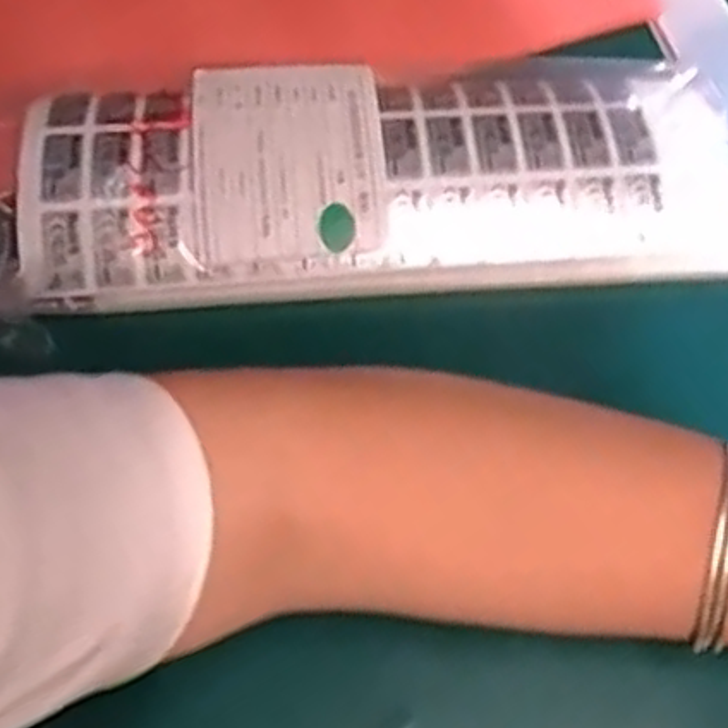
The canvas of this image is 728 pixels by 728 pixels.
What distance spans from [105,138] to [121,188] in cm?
2.3

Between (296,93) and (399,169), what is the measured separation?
5.5cm

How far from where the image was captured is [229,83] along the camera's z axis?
1.384 ft

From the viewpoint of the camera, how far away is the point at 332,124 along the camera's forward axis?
1.364 ft

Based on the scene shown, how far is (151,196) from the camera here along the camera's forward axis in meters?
0.402

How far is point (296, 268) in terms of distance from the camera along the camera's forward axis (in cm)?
40.3

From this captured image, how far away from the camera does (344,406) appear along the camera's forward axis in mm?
287

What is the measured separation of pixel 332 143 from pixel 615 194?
11.5 cm

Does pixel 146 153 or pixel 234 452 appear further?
pixel 146 153

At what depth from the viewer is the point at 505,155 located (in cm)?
41.3

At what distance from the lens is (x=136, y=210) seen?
1.313 feet

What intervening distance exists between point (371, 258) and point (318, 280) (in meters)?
0.022

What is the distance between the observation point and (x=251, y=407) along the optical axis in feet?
0.929

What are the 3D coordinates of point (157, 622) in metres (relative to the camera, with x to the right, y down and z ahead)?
(-0.048, 0.060, 0.252)

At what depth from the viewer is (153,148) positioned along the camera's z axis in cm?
40.8

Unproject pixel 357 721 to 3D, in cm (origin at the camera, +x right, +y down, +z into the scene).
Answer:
(-0.2, 10.9, 33.2)

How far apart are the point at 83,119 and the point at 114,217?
48 millimetres

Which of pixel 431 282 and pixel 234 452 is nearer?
pixel 234 452

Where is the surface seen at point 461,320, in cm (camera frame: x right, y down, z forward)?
(4.0, -1.8, 42.4)

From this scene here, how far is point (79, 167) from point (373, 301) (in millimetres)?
126

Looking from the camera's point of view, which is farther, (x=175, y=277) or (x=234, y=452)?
(x=175, y=277)
